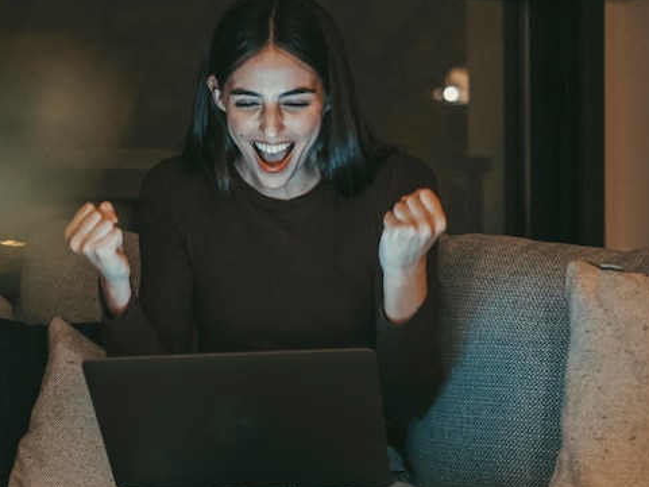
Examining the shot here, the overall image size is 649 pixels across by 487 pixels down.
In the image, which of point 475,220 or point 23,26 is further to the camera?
point 475,220

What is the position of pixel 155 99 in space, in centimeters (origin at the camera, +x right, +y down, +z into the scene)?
(-42, -36, 288)

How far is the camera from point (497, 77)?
3.41m

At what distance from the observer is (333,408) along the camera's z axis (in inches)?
51.2

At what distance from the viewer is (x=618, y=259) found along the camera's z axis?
5.71 feet

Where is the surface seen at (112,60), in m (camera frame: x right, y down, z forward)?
(-0.52, -0.45, 2.82)

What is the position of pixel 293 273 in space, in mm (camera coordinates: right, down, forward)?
(-47, 45, 1718)

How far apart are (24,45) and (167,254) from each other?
1159 mm

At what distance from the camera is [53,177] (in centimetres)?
274

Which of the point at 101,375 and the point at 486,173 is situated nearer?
the point at 101,375

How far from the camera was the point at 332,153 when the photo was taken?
1.73 metres

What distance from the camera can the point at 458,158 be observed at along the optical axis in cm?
335

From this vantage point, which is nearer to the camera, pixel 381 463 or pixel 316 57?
pixel 381 463

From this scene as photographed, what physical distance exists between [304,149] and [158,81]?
1267 mm

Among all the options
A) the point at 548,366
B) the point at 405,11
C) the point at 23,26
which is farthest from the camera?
the point at 405,11

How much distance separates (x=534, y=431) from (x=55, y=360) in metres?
0.74

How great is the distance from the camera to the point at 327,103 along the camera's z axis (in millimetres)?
1734

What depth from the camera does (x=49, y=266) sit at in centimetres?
208

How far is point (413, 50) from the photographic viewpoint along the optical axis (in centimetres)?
325

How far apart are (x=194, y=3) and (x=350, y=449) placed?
184 centimetres

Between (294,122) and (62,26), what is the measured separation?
128 cm

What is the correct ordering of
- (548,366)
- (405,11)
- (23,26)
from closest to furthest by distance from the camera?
(548,366) < (23,26) < (405,11)

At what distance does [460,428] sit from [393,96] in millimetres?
1662
